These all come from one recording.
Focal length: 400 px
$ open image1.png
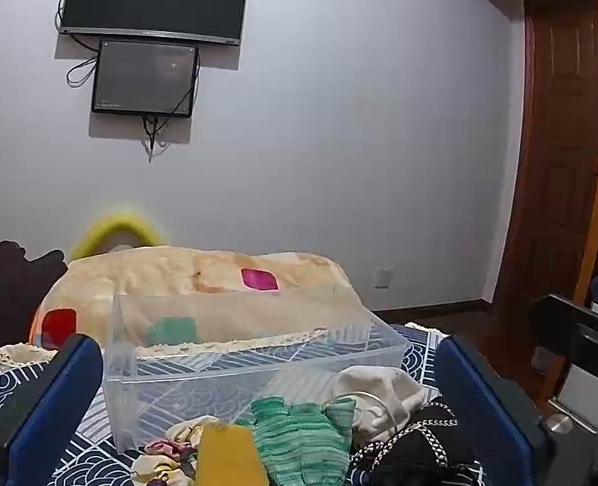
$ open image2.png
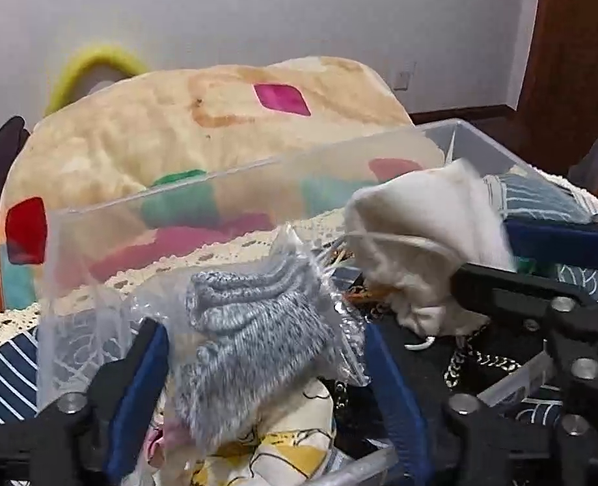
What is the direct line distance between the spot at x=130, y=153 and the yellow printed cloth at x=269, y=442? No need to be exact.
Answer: 49 cm.
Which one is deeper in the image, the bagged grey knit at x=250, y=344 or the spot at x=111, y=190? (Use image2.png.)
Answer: The spot at x=111, y=190.
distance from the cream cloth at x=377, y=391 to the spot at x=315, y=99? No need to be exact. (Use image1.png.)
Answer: 157 cm.
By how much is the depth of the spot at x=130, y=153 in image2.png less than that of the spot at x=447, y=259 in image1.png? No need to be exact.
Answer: 170 cm.
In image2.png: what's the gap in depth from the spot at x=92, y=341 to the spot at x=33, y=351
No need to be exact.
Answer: 4 cm.
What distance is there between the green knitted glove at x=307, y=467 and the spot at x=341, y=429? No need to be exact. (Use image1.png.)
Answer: 4 cm.
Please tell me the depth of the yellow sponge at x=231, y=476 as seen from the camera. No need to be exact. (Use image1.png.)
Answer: 19 cm.
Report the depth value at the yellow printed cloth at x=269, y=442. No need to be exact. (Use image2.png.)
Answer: 12 cm.
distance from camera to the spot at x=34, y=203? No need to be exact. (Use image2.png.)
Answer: 44 cm.
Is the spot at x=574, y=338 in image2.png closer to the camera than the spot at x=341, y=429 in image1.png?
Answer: Yes.
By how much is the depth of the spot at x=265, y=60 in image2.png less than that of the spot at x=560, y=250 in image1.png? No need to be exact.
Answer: 45 cm.
